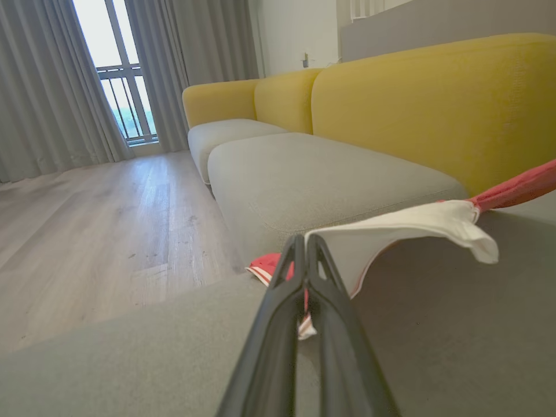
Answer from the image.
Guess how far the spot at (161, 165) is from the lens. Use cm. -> It's roughly 278.9 cm from the lens.
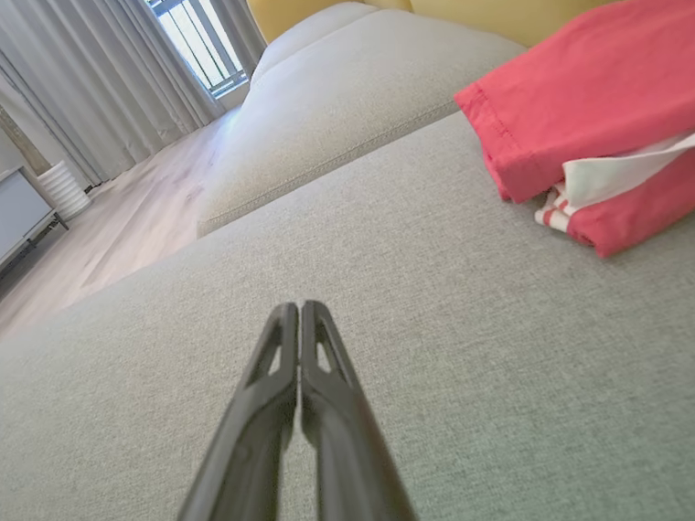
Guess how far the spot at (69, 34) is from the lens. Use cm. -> It's roughly 319.4 cm from the lens.
